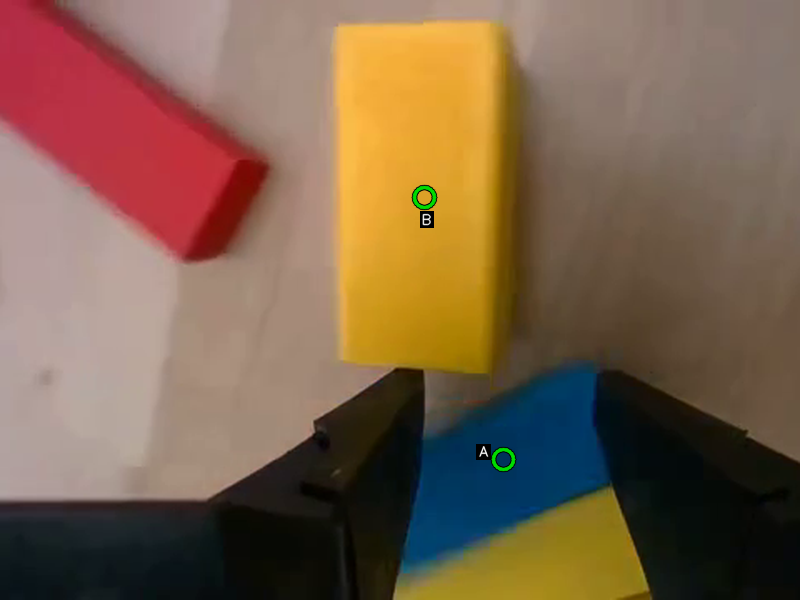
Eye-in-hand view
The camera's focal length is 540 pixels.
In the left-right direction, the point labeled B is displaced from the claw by 2cm left.
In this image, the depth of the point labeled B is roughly 9cm.
